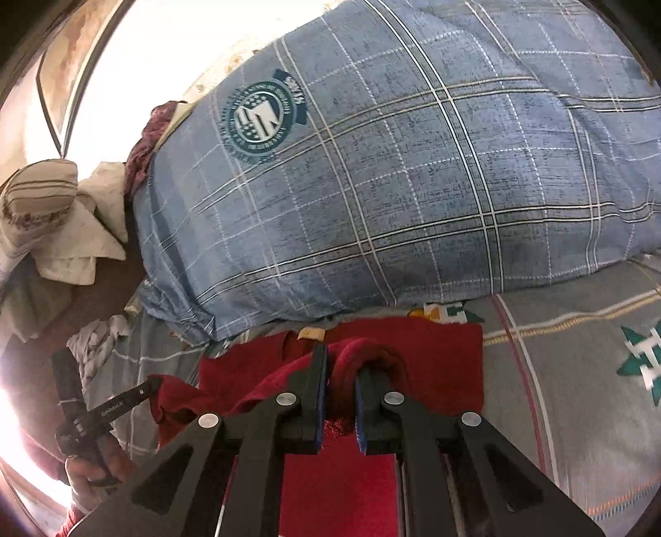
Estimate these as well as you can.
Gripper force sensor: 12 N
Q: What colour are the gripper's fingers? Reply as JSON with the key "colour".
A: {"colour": "black"}
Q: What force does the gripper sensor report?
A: 12 N
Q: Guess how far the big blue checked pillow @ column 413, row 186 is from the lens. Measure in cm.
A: 26.3 cm
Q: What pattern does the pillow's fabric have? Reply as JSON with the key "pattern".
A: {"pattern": "checked"}
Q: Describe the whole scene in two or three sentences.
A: A black two-fingered gripper is holding a bunched-up piece of cloth above a patterned sheet. A large pillow lies behind it, with more crumpled fabric off to the left. At the lower left, a hand is near another black device.
